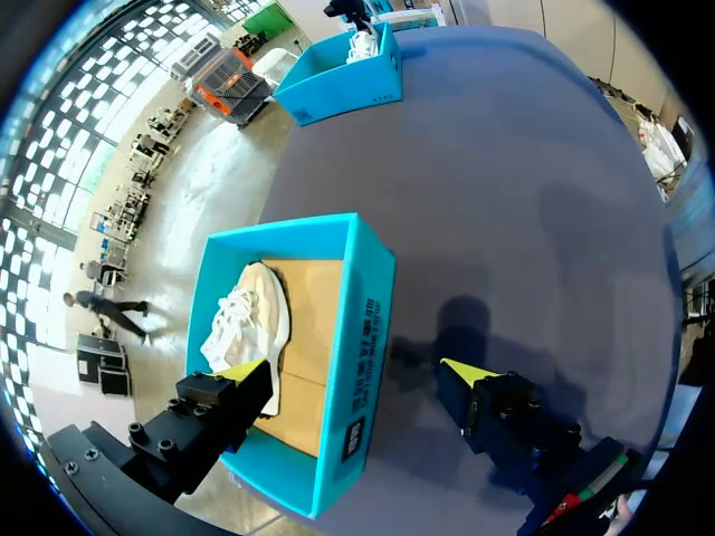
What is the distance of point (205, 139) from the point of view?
11.097 ft

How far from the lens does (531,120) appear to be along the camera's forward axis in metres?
0.308

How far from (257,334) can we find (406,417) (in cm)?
26.2

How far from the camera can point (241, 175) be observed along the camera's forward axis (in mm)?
2142

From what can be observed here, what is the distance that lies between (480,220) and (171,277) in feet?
10.692

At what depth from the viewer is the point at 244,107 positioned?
2363 mm

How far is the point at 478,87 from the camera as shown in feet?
1.238

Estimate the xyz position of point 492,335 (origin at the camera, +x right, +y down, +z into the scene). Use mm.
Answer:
(184, 84, 273)

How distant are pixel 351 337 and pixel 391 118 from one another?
0.475 m

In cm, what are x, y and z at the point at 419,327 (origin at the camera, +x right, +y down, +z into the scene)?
(9.0, 7.6, 31.8)

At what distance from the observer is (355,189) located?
429mm

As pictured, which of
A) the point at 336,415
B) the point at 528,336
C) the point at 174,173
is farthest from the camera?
the point at 174,173

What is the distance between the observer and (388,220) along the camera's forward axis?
15.08 inches

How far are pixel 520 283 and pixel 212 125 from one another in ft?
17.855

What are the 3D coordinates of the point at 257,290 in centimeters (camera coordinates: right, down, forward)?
(-16.4, 2.9, 37.2)

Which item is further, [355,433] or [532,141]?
[532,141]

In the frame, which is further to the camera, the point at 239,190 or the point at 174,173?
the point at 174,173

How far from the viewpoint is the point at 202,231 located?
86.71 inches

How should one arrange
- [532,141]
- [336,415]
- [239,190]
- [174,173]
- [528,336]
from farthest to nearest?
[174,173] → [239,190] → [532,141] → [528,336] → [336,415]

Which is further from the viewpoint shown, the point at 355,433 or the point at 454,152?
the point at 454,152

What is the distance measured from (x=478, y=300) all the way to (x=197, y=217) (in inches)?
120.75

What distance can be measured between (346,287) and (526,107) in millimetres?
548

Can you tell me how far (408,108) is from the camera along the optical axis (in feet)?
1.437
